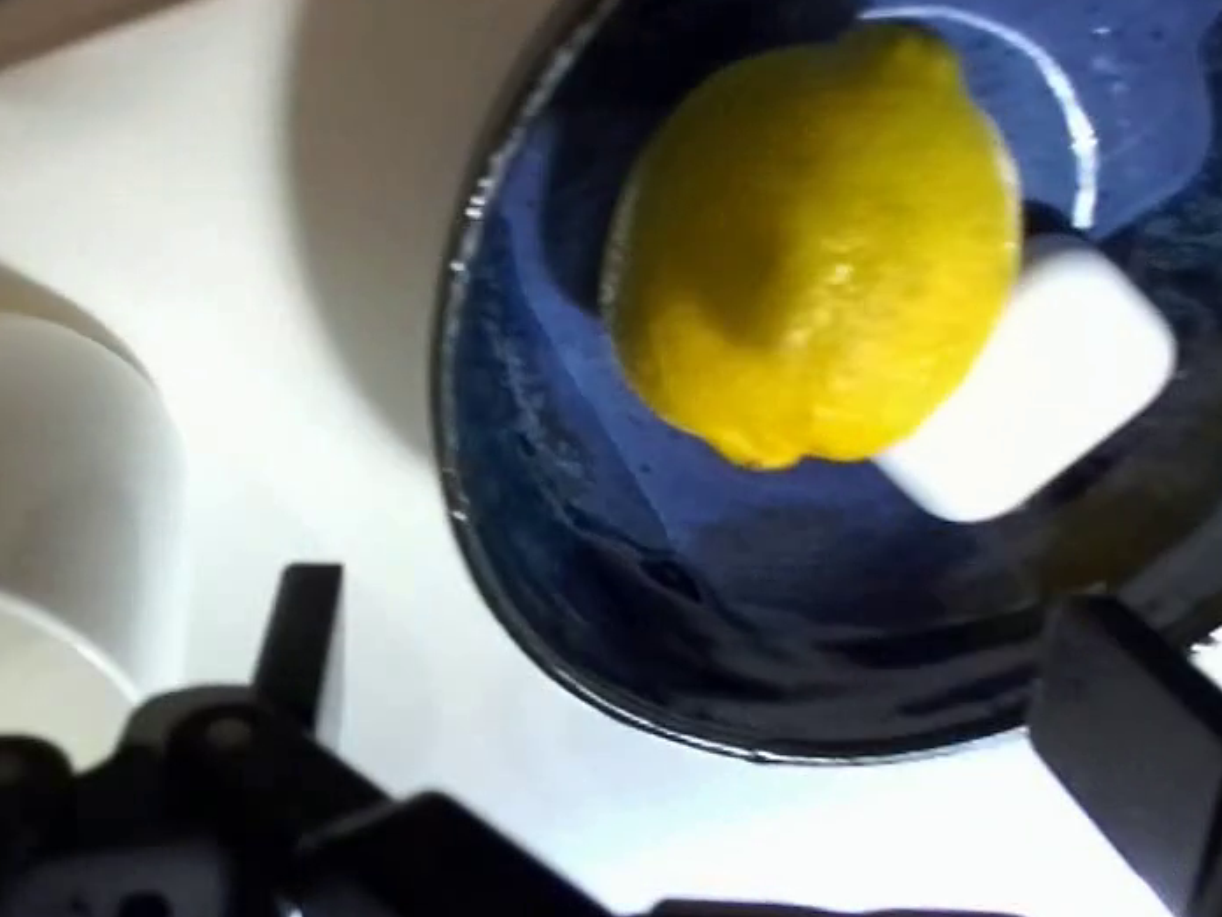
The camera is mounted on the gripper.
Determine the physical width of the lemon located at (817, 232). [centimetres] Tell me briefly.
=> Just about 7.1 cm.
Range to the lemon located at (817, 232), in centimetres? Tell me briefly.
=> 20.4 cm from the camera.
